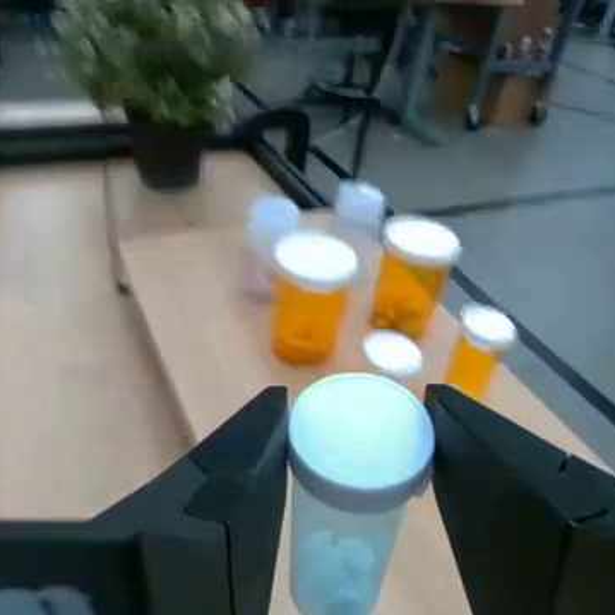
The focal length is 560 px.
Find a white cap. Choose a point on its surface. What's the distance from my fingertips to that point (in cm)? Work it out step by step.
Where the fingertips would meet: at (354, 404), depth: about 10.9 cm
White cap: at (360, 434), depth: about 9.6 cm
Ahead = object depth - fingertip depth = 9.6 - 10.9 = -1.3 cm
Right of the fingertips: about 0.0 cm
Down from the fingertips: about 0.3 cm
Straight-line distance = sqrt(ahead^2 + right^2 + down^2) = sqrt((-1.3)^2 + 0.0^2 + 0.3^2) = 1.3 cm
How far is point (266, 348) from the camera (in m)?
0.33
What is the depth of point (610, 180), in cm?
294.8
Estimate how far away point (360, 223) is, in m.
0.38
